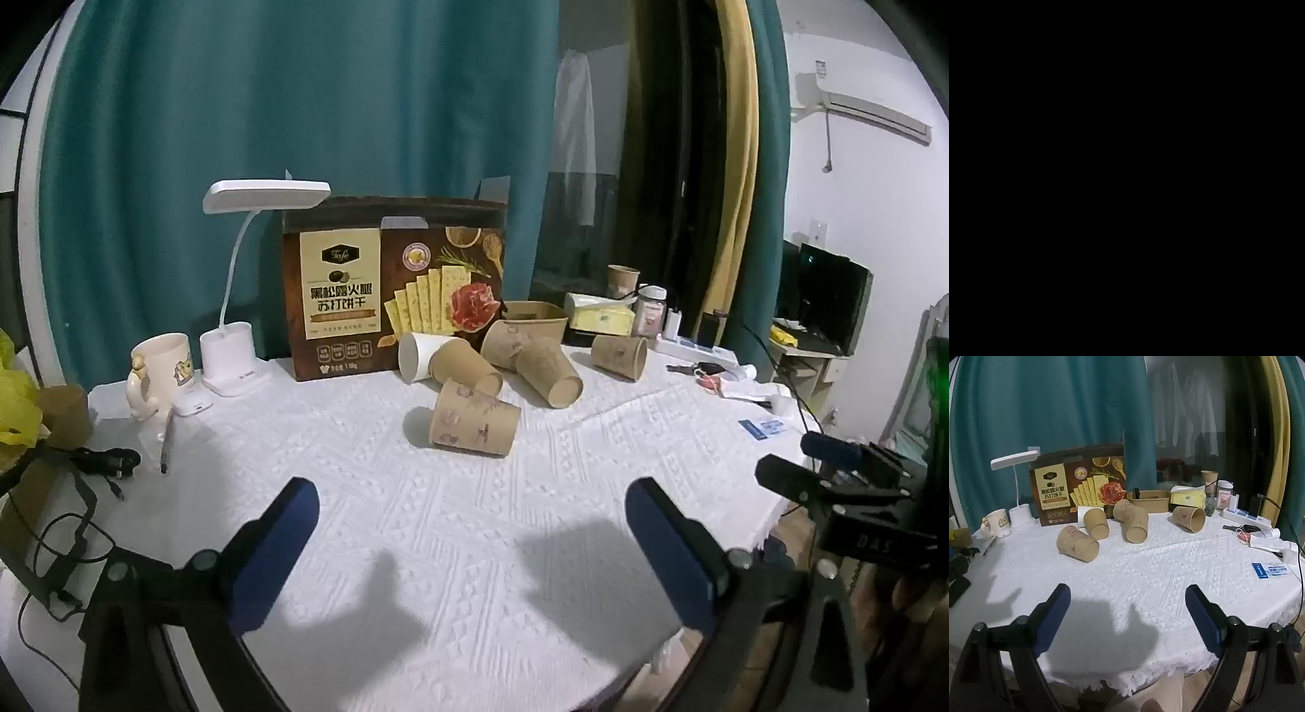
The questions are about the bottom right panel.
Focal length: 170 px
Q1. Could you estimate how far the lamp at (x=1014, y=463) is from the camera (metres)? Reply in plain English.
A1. In camera coordinates, the lamp at (x=1014, y=463) has a depth of 0.391 metres.

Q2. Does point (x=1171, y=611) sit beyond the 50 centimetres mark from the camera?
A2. No.

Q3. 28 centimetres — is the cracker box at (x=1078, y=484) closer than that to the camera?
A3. No.

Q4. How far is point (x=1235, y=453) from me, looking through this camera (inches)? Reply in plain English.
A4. Seen from the camera, point (x=1235, y=453) lies at a depth of 35.6 inches.

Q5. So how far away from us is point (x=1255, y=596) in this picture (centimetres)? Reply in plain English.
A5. Point (x=1255, y=596) appears at a camera distance of 23.1 centimetres.

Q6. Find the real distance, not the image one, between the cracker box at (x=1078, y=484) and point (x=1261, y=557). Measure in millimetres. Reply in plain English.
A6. Measured in 3D, the distance from the cracker box at (x=1078, y=484) to point (x=1261, y=557) is 582 millimetres.

